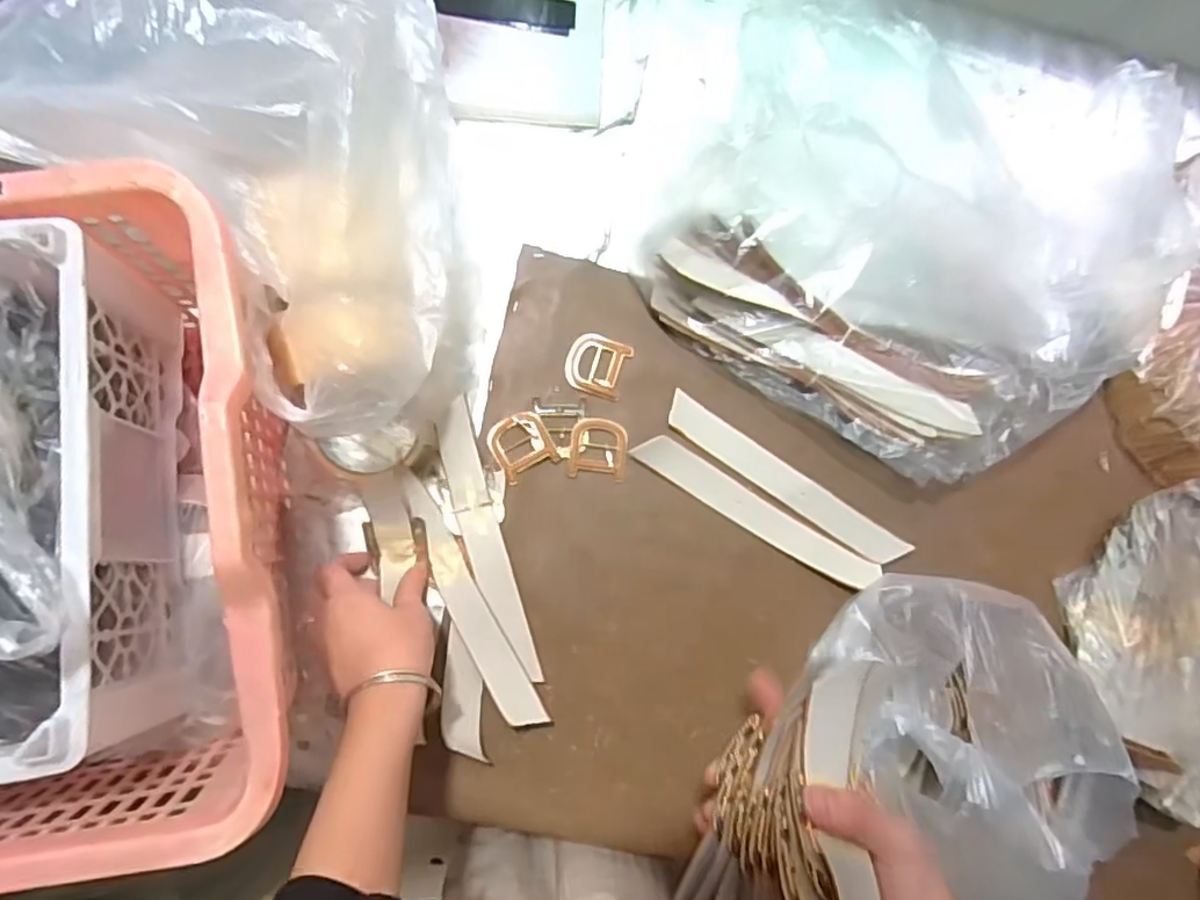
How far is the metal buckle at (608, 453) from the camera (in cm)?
55.5
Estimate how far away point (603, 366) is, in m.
0.561
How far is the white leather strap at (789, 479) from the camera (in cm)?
56.2
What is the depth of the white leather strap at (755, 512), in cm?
55.9
